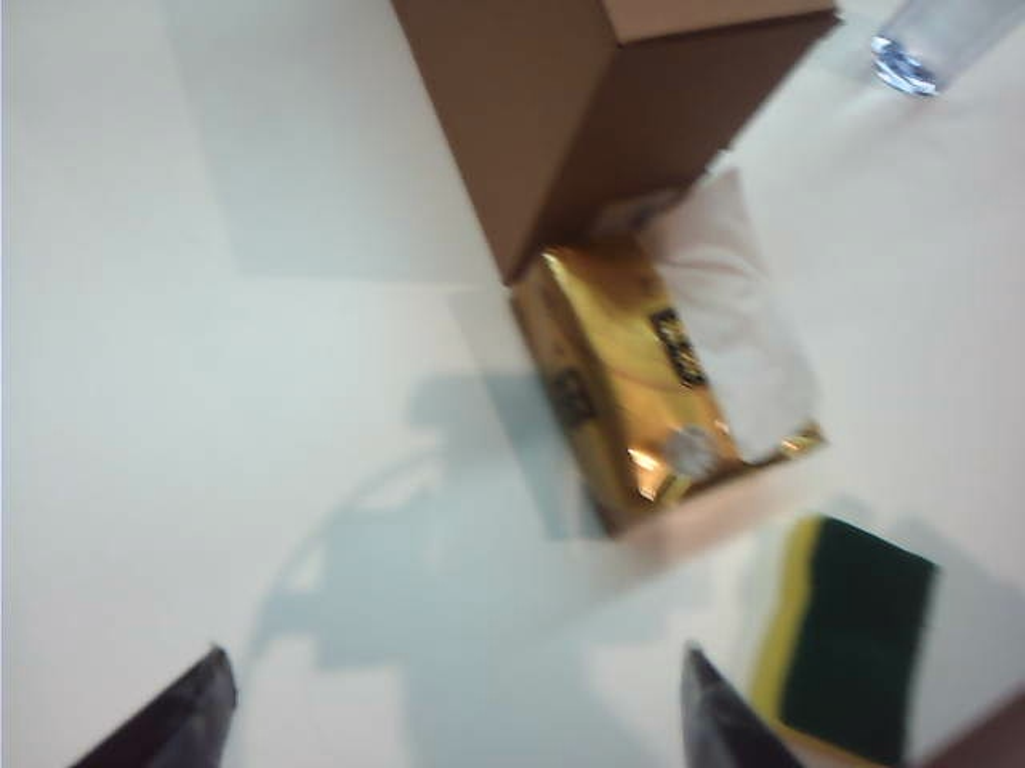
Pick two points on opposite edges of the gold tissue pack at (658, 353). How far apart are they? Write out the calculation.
Real size ≈ 12.2 cm
Edges: (609, 238), (714, 484)
Size in pixels = √((714 − 609)² + (484 − 238)²) = 267 px
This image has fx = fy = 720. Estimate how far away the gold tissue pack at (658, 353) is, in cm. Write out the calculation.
Distance = focal length × real size ÷ size in pixels = 720 × 12.2 ÷ 267 = 32.9 cm
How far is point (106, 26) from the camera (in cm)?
37.2
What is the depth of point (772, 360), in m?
0.345
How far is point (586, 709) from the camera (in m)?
0.330
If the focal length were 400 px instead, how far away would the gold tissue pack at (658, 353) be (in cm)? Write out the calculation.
Distance = focal length × real size ÷ size in pixels = 400 × 12.2 ÷ 267 = 18.3 cm
